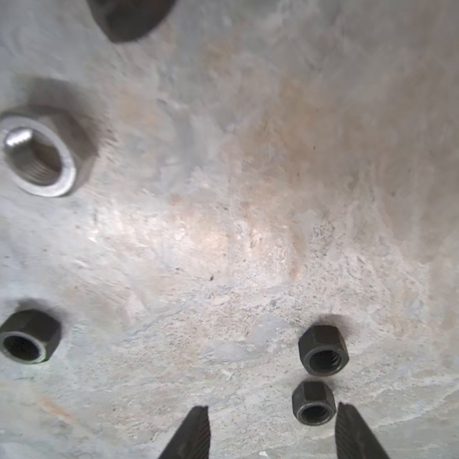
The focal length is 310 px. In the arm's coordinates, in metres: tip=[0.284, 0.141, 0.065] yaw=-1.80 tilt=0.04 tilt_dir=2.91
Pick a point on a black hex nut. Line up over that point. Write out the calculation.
Black hex nut: at (312, 395)
Where the gripper would land: (267, 306)
Gap right in the image ≈ 0.023 m
Gap up in the image ≈ -0.051 m
Image right, in the arm's axes = (cos(yaw), sin(yaw)) = (cos(-1.80), sin(-1.80)) = (-0.227, -0.974)
Image up, in the arm's axes = (-sin(yaw), cos(yaw)) = (0.974, -0.227)
Move = gap right × image right + gap up × image up = 0.023 × (-0.227, -0.974) + (-0.051) × (0.974, -0.227) = (-0.055, -0.011) m
New position = tip + move = (0.284, 0.141) + (-0.055, -0.011) = (0.229, 0.130) m
Length of the move = √((-0.055)² + (-0.011)²) = 0.056 m
Lined up already (within 0.02 m)? 0.056 ≥ 0.02, so no
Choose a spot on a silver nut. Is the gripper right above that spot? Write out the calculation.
Silver nut: at (45, 152)
Where the gripper would land: (267, 306)
Gap right in the image ≈ -0.075 m
Gap up in the image ≈ 0.066 m
Image right, in the arm's axes = (cos(yaw), sin(yaw)) = (cos(-1.80), sin(-1.80)) = (-0.227, -0.974)
Image up, in the arm's axes = (-sin(yaw), cos(yaw)) = (0.974, -0.227)
Move = gap right × image right + gap up × image up = -0.075 × (-0.227, -0.974) + 0.066 × (0.974, -0.227) = (0.081, 0.058) m
New position = tip + move = (0.284, 0.141) + (0.081, 0.058) = (0.365, 0.199) m
Length of the move = √(0.081² + 0.058²) = 0.100 m
Lined up (within 0.02 m)? 0.100 ≥ 0.02, so no
